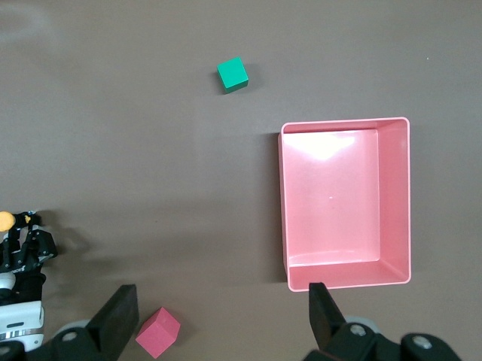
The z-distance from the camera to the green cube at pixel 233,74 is 57.2 cm.
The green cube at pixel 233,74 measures 5.3 cm across.
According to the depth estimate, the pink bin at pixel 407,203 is 57.2 cm from the camera.
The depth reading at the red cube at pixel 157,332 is 59.7 cm.
